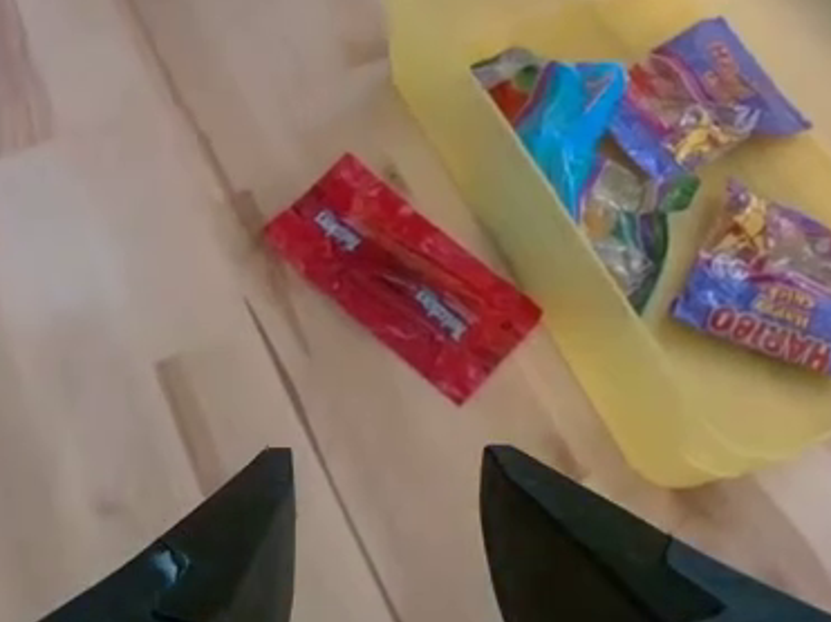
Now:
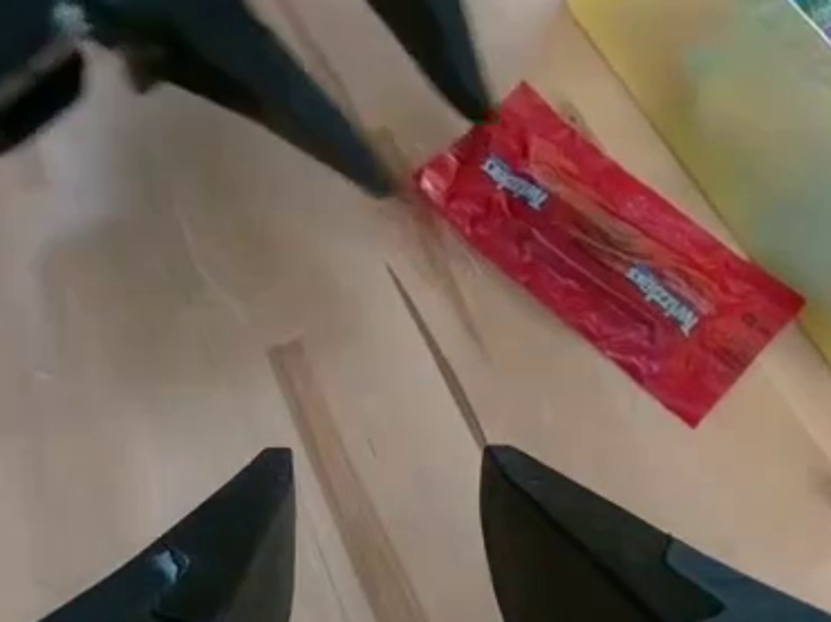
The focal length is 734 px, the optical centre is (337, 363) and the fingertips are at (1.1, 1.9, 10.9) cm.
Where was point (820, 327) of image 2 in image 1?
[558, 329]
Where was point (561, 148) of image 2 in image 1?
[375, 202]
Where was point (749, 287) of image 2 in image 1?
[507, 302]
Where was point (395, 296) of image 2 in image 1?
[248, 319]
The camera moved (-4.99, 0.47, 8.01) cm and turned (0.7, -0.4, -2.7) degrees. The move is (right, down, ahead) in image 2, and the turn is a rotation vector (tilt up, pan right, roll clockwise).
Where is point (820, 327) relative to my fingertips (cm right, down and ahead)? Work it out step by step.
Same point in image 1: (558, 329)
Lens distortion: small
Corrected for the turn = (558, 329) rotated by (-0.7, 0.4, 2.7) degrees = (565, 349)
Disparity in x = 565 - 820 = -255 px
Pixels from centre = 565 - 337 = 228 px
Depth = (focal length * move right - pixels from centre * move ahead) / disparity = (734 * (-4.99) - 228 * 8.01) / (-255) = (-3662.66 - 1826.28) / (-255) = -5488.94 / (-255) = 21.5 cm
Right of the camera ~ 14.3 cm
Down from the camera ~ -1.1 cm
Offset = (right, down, depth) - fingertips = (14.3, -1.1, 21.5) - (1.1, 1.9, 10.9) = (13.2, -3.0, 10.6) cm
Between the fingers? no
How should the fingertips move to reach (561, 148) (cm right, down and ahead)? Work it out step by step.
Same point in image 1: (375, 202)
Lens distortion: small
Corrected for the turn = (375, 202) rotated by (-0.7, 0.4, 2.7) degrees = (387, 213)
Disparity in x = 387 - 561 = -174 px
Pixels from centre = 387 - 337 = 50 px
Depth = (focal length * move right - pixels from centre * move ahead) / disparity = (734 * (-4.99) - 50 * 8.01) / (-174) = (-3662.66 - 400.5) / (-174) = -4063.16 / (-174) = 23.4 cm
Right of the camera = (x - centre x) * depth / focal length = (561 - 337) * 23.4 / 734 = 7.1 cm
Down from the camera = (y - centre y) * depth / focal length = (148 - 363) * 23.4 / 734 = -6.9 cm
Offset = (right, down, depth) - fingertips = (7.1, -6.9, 23.4) - (1.1, 1.9, 10.9) = (6.0, -8.8, 12.5) cm
Between the fingers? no
